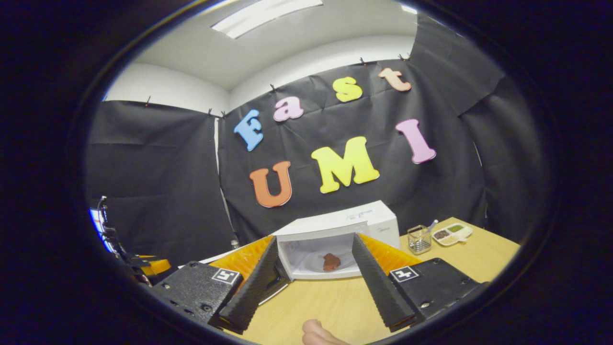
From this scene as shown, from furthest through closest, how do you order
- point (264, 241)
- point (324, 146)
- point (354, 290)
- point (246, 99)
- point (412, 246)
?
point (246, 99) → point (324, 146) → point (412, 246) → point (354, 290) → point (264, 241)

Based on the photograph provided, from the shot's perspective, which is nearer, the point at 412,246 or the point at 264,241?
the point at 264,241

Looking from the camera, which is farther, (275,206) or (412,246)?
(275,206)

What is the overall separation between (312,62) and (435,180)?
73.09 inches

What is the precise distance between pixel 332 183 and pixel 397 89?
0.88m

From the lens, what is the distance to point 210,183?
102.1cm

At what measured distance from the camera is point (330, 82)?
3.178 feet

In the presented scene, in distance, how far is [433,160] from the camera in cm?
68.3

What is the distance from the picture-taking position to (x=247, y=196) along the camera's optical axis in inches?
42.54

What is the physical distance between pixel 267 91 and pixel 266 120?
0.38 meters

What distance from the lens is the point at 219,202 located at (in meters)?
1.04

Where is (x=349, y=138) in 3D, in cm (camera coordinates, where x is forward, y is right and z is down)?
(89.3, 25.3, -26.0)

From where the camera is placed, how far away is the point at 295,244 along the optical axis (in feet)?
2.10

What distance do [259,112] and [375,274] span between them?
52.80 inches

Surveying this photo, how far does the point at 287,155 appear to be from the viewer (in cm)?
101.6

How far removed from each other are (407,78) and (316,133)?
2.890 feet

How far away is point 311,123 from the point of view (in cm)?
98.0

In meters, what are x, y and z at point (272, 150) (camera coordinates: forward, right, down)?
(1.054, -0.254, -0.209)

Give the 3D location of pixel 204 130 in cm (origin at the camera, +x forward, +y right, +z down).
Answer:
(108.7, -92.0, -45.9)

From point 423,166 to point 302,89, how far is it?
1060 millimetres

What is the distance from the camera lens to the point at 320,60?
1.34 metres

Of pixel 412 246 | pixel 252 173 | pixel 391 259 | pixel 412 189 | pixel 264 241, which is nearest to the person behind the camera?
pixel 391 259

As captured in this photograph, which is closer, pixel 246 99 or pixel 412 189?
pixel 412 189
